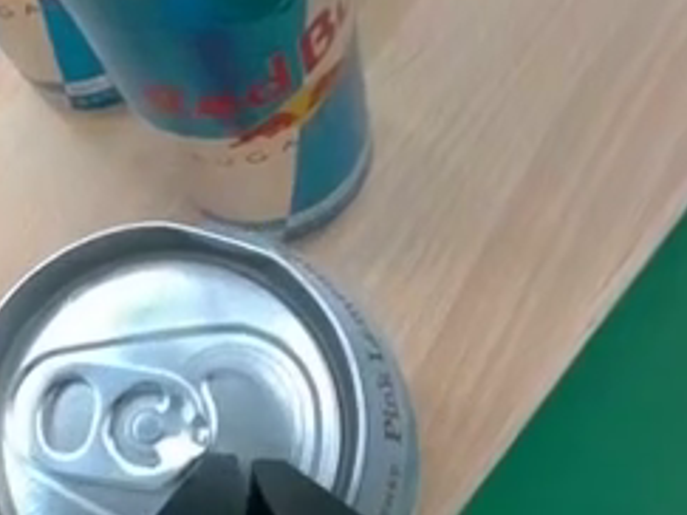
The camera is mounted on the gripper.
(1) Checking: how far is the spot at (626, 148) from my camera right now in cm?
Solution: About 24.8 cm
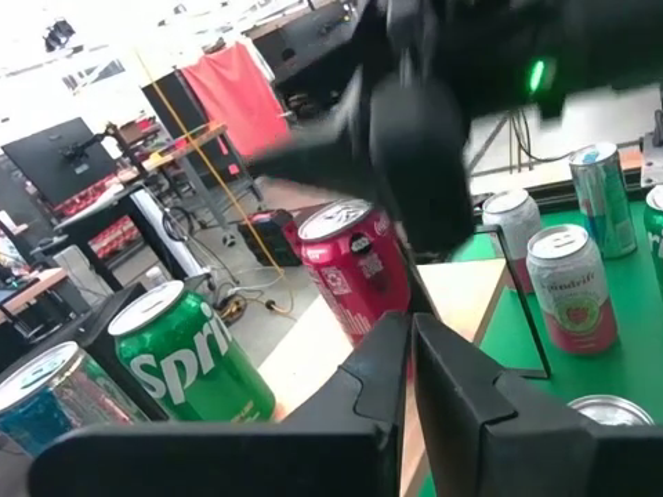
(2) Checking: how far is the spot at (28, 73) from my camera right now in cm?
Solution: About 451.9 cm
